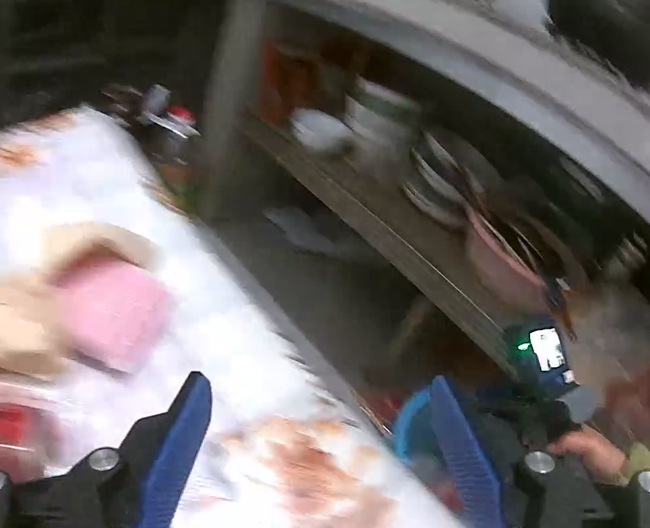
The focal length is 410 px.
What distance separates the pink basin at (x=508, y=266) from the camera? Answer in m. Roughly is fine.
Approximately 0.63 meters.
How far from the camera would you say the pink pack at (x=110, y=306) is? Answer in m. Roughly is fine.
About 0.26 meters.
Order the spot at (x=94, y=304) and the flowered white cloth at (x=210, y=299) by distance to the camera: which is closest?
Closer: the spot at (x=94, y=304)
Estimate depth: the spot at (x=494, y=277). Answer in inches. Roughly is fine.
Around 26 inches.
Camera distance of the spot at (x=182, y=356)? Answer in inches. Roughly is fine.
Close to 11 inches.
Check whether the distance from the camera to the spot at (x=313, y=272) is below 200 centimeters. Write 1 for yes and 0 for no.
1
